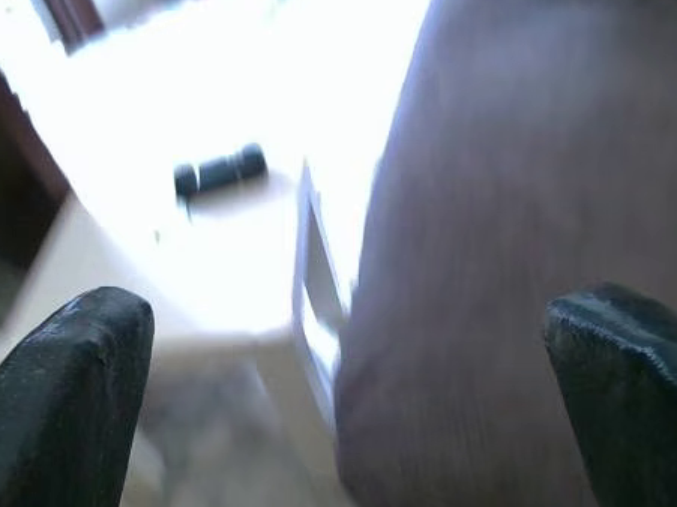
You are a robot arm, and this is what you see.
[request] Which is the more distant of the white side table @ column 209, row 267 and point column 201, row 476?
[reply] Point column 201, row 476.
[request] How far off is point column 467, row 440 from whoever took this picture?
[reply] Roughly 25.0 cm.
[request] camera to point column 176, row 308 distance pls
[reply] Roughly 65.9 cm.
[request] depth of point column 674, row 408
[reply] Roughly 6.9 cm.
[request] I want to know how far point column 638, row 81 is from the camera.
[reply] Roughly 41.5 cm.
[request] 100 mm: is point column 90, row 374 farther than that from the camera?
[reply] No.
